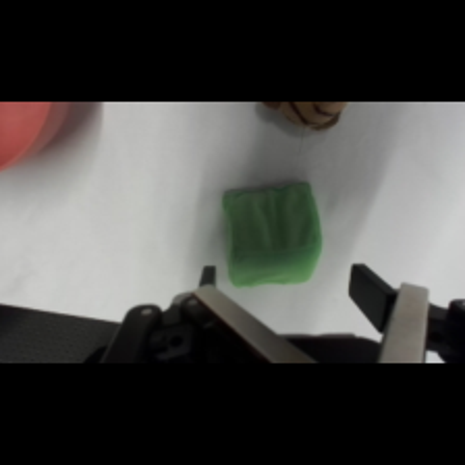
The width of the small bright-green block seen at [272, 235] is 0.080 meters.
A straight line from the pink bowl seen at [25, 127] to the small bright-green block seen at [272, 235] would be 0.219 meters long.
